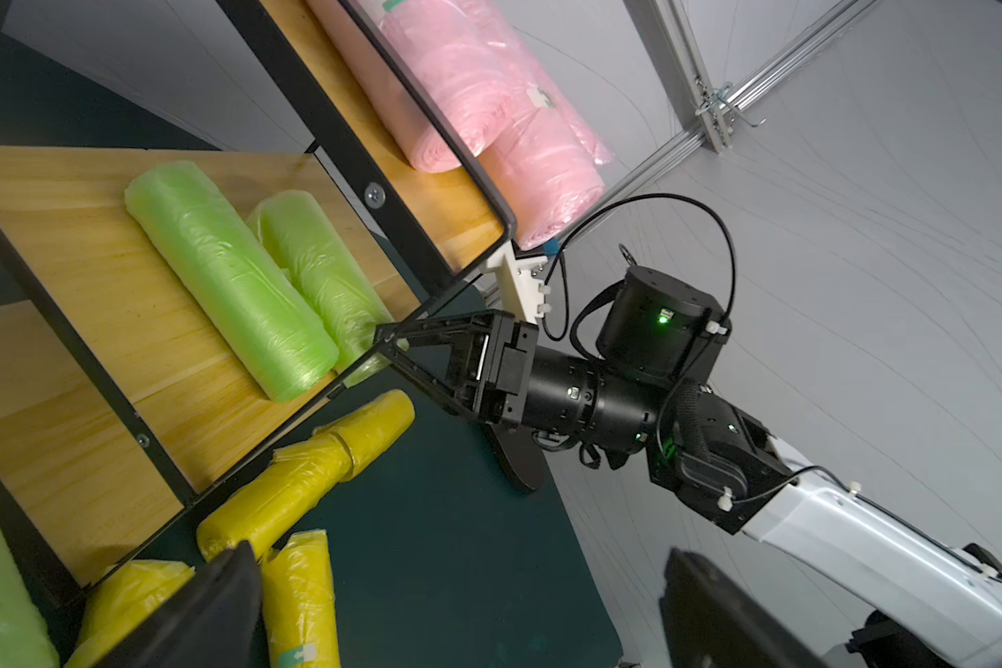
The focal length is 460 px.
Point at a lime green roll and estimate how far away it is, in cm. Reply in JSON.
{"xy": [276, 336], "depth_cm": 26.0}
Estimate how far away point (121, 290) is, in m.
0.242
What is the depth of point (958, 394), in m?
0.593
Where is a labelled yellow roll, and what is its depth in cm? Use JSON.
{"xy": [381, 421], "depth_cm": 53.1}
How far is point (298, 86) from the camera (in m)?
0.149
